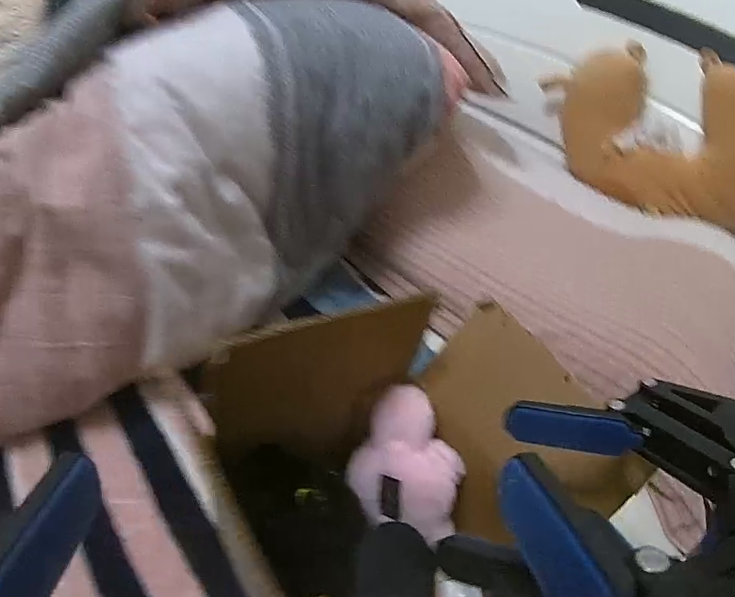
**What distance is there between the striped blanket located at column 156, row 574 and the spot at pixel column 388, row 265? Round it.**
Approx. 40 cm.

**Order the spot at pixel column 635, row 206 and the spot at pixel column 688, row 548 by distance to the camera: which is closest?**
The spot at pixel column 688, row 548.

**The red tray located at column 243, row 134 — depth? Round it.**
No red tray in view, so I can't say.

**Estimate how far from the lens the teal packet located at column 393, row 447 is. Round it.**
I don't see the teal packet anywhere in the frame.

